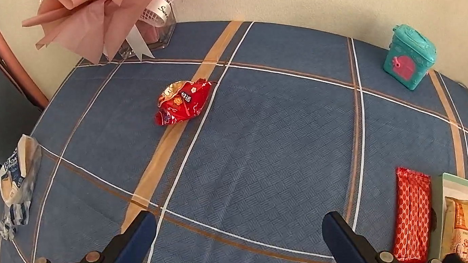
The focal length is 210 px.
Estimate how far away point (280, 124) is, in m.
0.240
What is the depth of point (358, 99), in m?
0.244
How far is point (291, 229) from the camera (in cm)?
18.9
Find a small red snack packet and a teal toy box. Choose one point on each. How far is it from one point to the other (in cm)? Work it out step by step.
Small red snack packet: pixel (181, 102), depth ≈ 22.8 cm
Teal toy box: pixel (399, 65), depth ≈ 23.7 cm
Offset across the image ≈ 33.8 cm
Depth offset = 23.7 - 22.8 = 0.9 cm
Total distance = √(offset across the image² + depth offset²) = √(33.8² + 0.9²) = 33.8 cm
